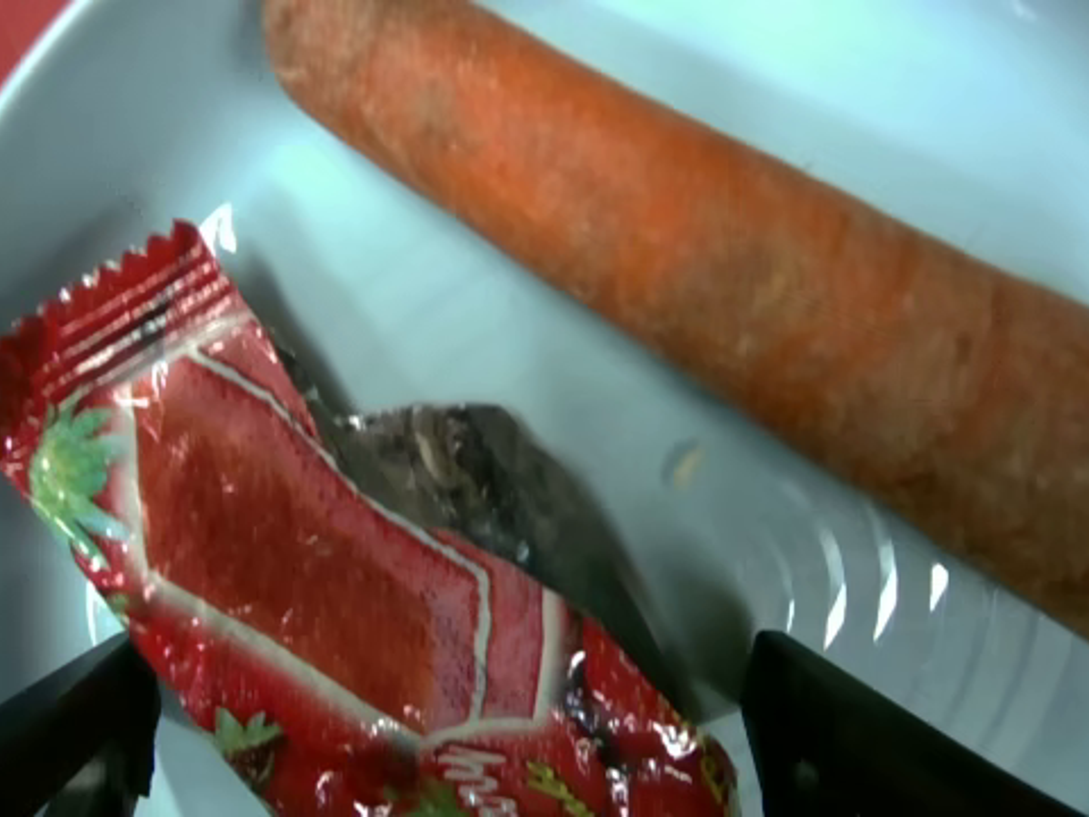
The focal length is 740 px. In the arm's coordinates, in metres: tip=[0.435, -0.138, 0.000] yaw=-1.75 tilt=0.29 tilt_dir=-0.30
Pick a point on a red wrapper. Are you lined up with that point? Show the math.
Red wrapper: at (323, 566)
Where the gripper would land: (449, 671)
Gap right in the image ~ -0.014 m
Gap up in the image ~ 0.020 m
Image right, in the arm's axes = (cos(yaw), sin(yaw)) = (cos(-1.75), sin(-1.75)) = (-0.178, -0.984)
Image up, in the arm's axes = (-sin(yaw), cos(yaw)) = (0.984, -0.178)
Move = gap right * image right + gap up * image up = -0.014 * (-0.178, -0.984) + 0.020 * (0.984, -0.178) = (0.022, 0.010) m
New position = tip + move = (0.435, -0.138) + (0.022, 0.010) = (0.457, -0.128) m
Length of the move = sqrt(0.022**2 + 0.010**2) = 0.024 m
Lined up (within 0.02 m)? 0.024 >= 0.02, so no
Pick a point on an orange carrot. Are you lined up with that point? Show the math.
Orange carrot: at (754, 296)
Where the gripper would land: (449, 671)
Gap right in the image ~ 0.027 m
Gap up in the image ~ 0.049 m
Image right, in the arm's axes = (cos(yaw), sin(yaw)) = (cos(-1.75), sin(-1.75)) = (-0.178, -0.984)
Image up, in the arm's axes = (-sin(yaw), cos(yaw)) = (0.984, -0.178)
Move = gap right * image right + gap up * image up = 0.027 * (-0.178, -0.984) + 0.049 * (0.984, -0.178) = (0.043, -0.035) m
New position = tip + move = (0.435, -0.138) + (0.043, -0.035) = (0.478, -0.173) m
Length of the move = sqrt(0.043**2 + (-0.035)**2) = 0.055 m
Lined up (within 0.02 m)? 0.055 >= 0.02, so no
